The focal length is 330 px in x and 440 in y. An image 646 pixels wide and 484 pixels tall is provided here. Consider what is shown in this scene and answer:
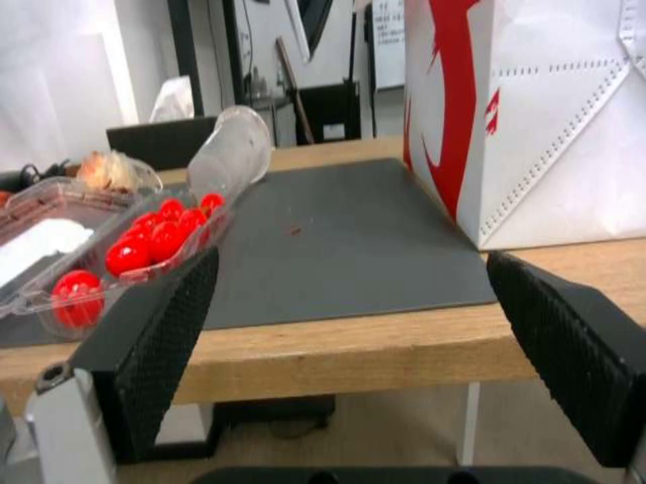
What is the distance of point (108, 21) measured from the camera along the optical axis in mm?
736

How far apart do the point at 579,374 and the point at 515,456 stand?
1.117 meters

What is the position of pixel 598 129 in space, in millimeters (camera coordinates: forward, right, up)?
(222, 188, 58)

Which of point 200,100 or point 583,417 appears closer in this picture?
point 583,417

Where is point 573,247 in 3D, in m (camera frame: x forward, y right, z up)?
(0.237, 0.183, -0.003)

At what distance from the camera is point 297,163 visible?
64.3 cm

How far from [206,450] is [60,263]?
1.004 m

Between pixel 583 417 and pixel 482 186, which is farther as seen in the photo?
pixel 482 186

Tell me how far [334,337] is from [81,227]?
274 mm

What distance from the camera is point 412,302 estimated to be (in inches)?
7.93

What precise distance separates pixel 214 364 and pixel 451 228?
21.5 centimetres

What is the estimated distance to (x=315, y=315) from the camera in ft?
0.661

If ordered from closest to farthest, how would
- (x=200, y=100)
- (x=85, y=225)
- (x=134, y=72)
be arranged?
(x=85, y=225) < (x=134, y=72) < (x=200, y=100)

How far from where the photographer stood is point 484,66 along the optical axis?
216mm

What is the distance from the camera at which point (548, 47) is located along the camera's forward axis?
208 millimetres

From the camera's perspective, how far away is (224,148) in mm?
401

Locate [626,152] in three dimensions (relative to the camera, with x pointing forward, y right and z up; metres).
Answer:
(0.225, 0.210, 0.047)

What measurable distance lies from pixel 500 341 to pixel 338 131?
2759 millimetres

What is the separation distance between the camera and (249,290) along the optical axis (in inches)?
9.28

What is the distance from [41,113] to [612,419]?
1080 millimetres

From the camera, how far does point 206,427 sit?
1.086 m

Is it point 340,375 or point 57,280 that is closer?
point 340,375

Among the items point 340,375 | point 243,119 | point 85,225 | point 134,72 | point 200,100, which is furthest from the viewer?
point 200,100
